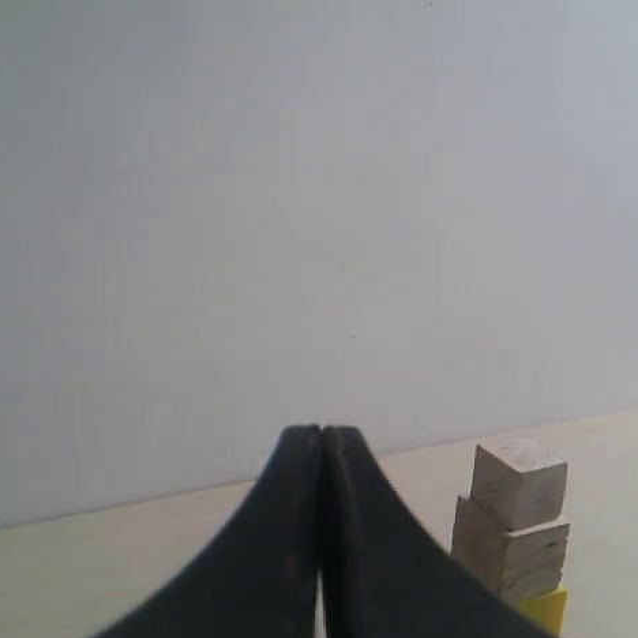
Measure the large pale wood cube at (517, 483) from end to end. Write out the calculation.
Physical span ≈ 5.6 cm
Opposite edges: (473, 478), (565, 490)
Span in the image = √((565 − 473)² + (490 − 478)²) = 93 px
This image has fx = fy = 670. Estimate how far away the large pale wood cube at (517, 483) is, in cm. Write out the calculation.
Distance from the camera = focal length × physical span ÷ span in the image = 670 × 5.6 ÷ 93 = 40.3 cm
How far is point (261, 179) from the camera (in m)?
0.659
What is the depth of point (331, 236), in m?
0.712
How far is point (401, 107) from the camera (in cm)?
69.4
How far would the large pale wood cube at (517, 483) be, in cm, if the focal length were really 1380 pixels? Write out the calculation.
Distance from the camera = focal length × physical span ÷ span in the image = 1380 × 5.6 ÷ 93 = 83.1 cm
